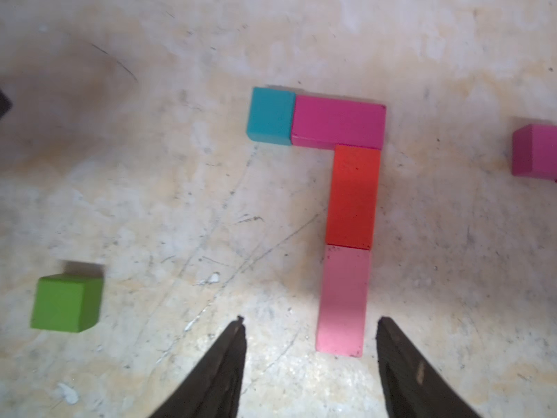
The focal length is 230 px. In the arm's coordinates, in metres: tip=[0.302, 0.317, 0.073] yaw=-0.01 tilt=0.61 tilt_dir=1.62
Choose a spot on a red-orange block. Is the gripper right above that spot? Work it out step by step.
Red-orange block: pixel (351, 216)
Going straight down, the gripper lands at: (312, 301)
Offset right in the image: about 0.025 m
Offset up in the image: about 0.051 m
Image right, in the arm's axes = (cos(yaw), sin(yaw)) = (cos(-0.01), sin(-0.01)) = (1.000, -0.010)
Image up, in the arm's axes = (-sin(yaw), cos(yaw)) = (0.010, 1.000)
Move = offset right * image right + offset up * image up = 0.025 * (1.000, -0.010) + 0.051 * (0.010, 1.000) = (0.026, 0.051) m
New position = tip + move = (0.302, 0.317) + (0.026, 0.051) = (0.328, 0.368) m
Length of the move = sqrt(0.026^2 + 0.051^2) = 0.057 m
Lined up (within 0.02 m)? 0.057 >= 0.02, so no
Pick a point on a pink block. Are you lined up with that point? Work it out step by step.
Pink block: pixel (339, 337)
Going straight down, the gripper lands at: (312, 301)
Offset right in the image: about 0.017 m
Offset up in the image: about -0.017 m
Image right, in the arm's axes = (cos(yaw), sin(yaw)) = (cos(-0.01), sin(-0.01)) = (1.000, -0.010)
Image up, in the arm's axes = (-sin(yaw), cos(yaw)) = (0.010, 1.000)
Move = offset right * image right + offset up * image up = 0.017 * (1.000, -0.010) + (-0.017) * (0.010, 1.000) = (0.017, -0.017) m
New position = tip + move = (0.302, 0.317) + (0.017, -0.017) = (0.319, 0.300) m
Length of the move = sqrt(0.017^2 + (-0.017)^2) = 0.024 m
Lined up (within 0.02 m)? 0.024 >= 0.02, so no
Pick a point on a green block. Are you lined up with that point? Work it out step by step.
Green block: pixel (68, 299)
Going straight down, the gripper lands at: (312, 301)
Offset right in the image: about -0.152 m
Offset up in the image: about 0.002 m
Image right, in the arm's axes = (cos(yaw), sin(yaw)) = (cos(-0.01), sin(-0.01)) = (1.000, -0.010)
Image up, in the arm's axes = (-sin(yaw), cos(yaw)) = (0.010, 1.000)
Move = offset right * image right + offset up * image up = -0.152 * (1.000, -0.010) + 0.002 * (0.010, 1.000) = (-0.152, 0.004) m
New position = tip + move = (0.302, 0.317) + (-0.152, 0.004) = (0.150, 0.321) m
Length of the move = sqrt((-0.152)^2 + 0.004^2) = 0.152 m
Lined up (within 0.02 m)? 0.152 >= 0.02, so no
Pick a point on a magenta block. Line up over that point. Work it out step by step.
Magenta block: pixel (546, 147)
Going straight down, the gripper lands at: (312, 301)
Offset right in the image: about 0.149 m
Offset up in the image: about 0.092 m
Image right, in the arm's axes = (cos(yaw), sin(yaw)) = (cos(-0.01), sin(-0.01)) = (1.000, -0.010)
Image up, in the arm's axes = (-sin(yaw), cos(yaw)) = (0.010, 1.000)
Move = offset right * image right + offset up * image up = 0.149 * (1.000, -0.010) + 0.092 * (0.010, 1.000) = (0.150, 0.091) m
New position = tip + move = (0.302, 0.317) + (0.150, 0.091) = (0.452, 0.408) m
Length of the move = sqrt(0.150^2 + 0.091^2) = 0.175 m
Lined up before the move (within 0.02 m)? 0.175 >= 0.02, so no
